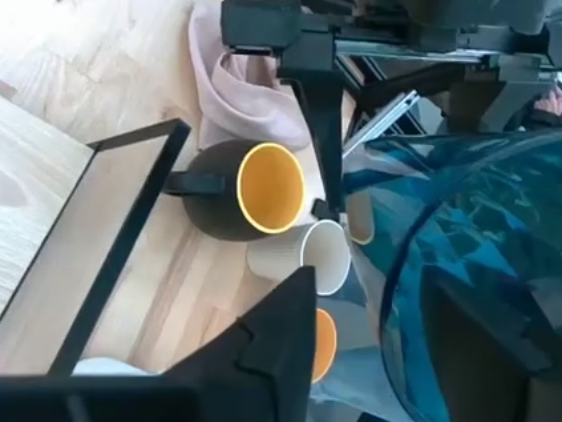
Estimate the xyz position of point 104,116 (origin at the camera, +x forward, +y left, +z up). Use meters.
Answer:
(0.422, 0.163, 0.088)

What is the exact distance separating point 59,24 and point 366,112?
43.9cm

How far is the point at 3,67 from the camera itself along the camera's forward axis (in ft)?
1.215

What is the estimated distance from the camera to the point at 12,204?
33.2 cm

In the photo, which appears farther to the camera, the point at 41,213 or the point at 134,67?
the point at 134,67

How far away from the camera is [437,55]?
0.691 ft

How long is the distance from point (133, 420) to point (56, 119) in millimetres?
412

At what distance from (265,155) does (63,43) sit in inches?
7.89

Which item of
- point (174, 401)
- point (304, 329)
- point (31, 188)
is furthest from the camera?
point (31, 188)

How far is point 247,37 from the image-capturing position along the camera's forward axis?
0.589 ft

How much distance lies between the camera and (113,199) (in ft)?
0.931

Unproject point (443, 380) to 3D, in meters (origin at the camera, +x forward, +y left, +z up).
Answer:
(0.087, -0.034, -0.036)

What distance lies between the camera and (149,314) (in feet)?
1.457

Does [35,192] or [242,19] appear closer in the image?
[242,19]

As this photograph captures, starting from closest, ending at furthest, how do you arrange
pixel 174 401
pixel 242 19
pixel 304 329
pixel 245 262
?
pixel 174 401 → pixel 304 329 → pixel 242 19 → pixel 245 262

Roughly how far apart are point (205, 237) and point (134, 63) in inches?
7.53

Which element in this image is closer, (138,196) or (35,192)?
(138,196)

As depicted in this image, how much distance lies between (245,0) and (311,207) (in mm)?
443

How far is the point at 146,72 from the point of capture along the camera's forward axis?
1.483ft

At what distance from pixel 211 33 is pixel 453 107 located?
0.331m

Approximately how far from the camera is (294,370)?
2.95 inches

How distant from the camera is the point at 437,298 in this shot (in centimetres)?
8.8

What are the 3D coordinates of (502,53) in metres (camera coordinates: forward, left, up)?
(0.201, -0.110, 0.078)
